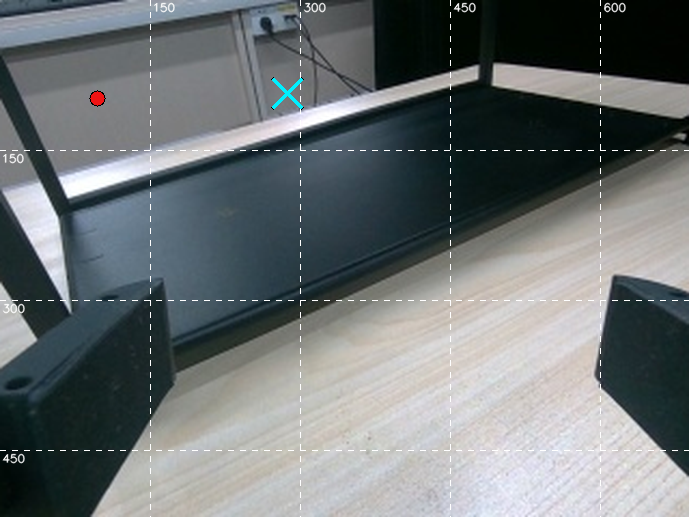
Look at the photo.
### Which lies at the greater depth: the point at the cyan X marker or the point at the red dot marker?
point at the cyan X marker

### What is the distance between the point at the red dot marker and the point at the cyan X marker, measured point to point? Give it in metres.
0.56

